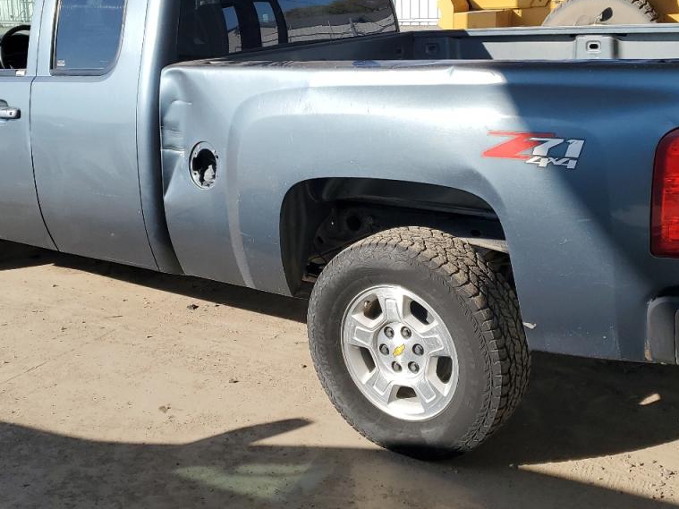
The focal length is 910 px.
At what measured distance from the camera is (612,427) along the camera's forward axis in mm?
3626

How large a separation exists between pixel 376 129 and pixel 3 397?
2111 mm

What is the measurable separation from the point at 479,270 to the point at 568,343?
372 millimetres

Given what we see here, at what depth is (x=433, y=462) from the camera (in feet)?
11.1

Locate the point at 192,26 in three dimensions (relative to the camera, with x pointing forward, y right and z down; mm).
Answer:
(3981, -653, -1015)

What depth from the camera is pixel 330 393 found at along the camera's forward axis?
3.55 metres

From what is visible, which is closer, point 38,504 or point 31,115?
point 38,504

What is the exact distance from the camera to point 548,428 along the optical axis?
3625 mm

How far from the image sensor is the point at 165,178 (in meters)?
3.94

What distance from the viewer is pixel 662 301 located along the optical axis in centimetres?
280

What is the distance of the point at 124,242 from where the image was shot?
4237 mm

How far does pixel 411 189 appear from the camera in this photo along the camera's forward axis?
3.39m

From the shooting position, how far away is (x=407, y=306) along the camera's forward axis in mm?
3276

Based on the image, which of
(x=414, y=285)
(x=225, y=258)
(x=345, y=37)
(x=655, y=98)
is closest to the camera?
(x=655, y=98)

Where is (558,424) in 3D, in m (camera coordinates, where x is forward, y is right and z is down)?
(3.66, 0.87, 0.67)

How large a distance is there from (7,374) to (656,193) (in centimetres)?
303

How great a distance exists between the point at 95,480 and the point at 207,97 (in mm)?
1532

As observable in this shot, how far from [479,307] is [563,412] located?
3.10 ft

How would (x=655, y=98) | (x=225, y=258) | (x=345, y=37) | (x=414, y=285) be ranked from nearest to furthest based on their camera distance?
(x=655, y=98), (x=414, y=285), (x=225, y=258), (x=345, y=37)

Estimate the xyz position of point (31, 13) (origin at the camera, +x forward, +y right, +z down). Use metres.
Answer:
(4.53, -1.56, -1.22)

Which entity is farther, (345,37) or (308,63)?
(345,37)

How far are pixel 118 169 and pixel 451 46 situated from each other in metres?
2.14

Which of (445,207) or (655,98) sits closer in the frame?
(655,98)
